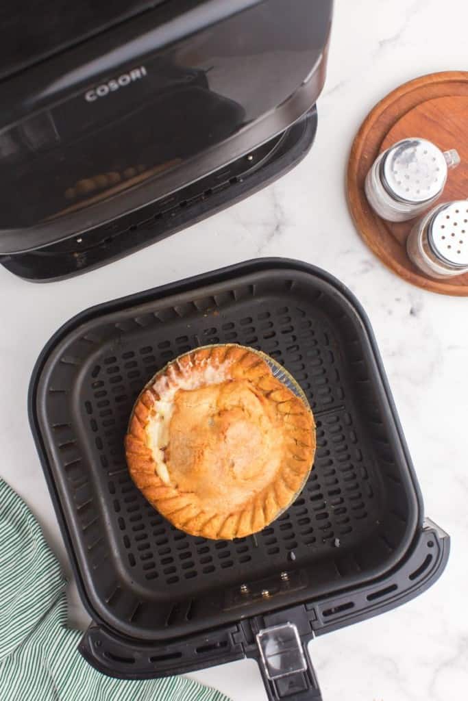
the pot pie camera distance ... 0.55 meters
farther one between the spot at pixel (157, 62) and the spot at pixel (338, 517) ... the spot at pixel (338, 517)
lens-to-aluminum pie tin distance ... 0.57 meters
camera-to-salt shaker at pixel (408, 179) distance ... 0.54 meters
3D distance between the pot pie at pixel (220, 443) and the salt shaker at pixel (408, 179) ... 0.22 meters
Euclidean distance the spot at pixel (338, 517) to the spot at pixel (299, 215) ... 0.22 meters
